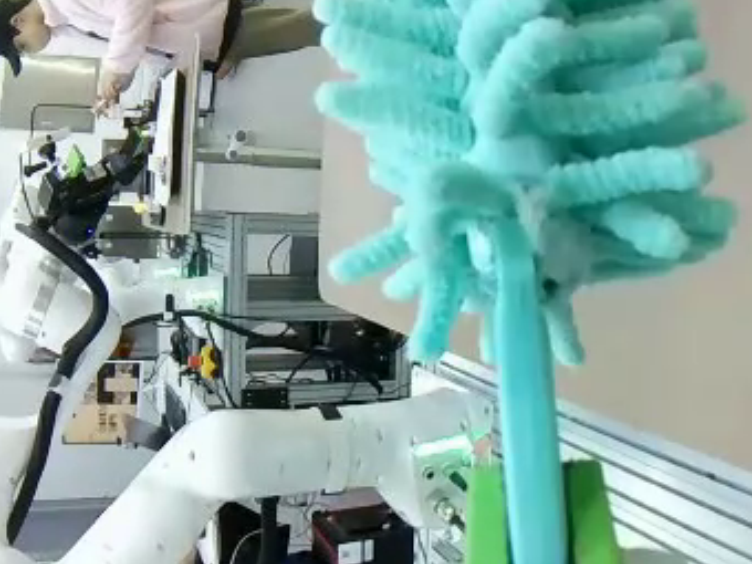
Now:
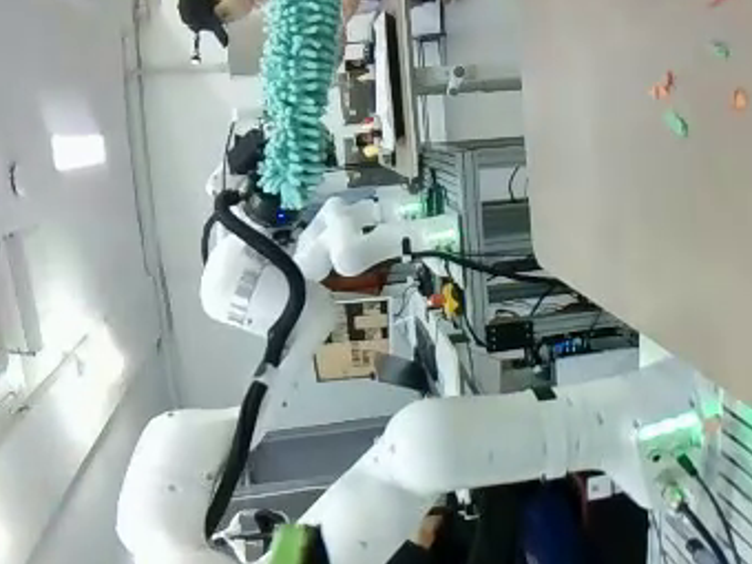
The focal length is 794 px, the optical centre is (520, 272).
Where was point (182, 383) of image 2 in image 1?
out of view
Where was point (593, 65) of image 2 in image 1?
hidden
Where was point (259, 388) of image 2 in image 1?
[55, 397]
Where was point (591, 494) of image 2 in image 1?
[342, 560]
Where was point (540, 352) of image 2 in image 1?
hidden
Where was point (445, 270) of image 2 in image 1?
[206, 331]
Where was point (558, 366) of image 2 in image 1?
hidden
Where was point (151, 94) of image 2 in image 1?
out of view
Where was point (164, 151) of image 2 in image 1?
out of view
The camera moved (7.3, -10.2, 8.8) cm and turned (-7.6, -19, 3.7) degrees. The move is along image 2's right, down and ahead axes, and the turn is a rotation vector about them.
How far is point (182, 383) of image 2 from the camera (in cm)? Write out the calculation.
Same point in image 1: out of view, so can't triangulate
Depth ≈ 608.7 cm
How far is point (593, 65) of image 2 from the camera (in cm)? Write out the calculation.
Same point in image 1: hidden, so can't triangulate
Depth ≈ 81.4 cm
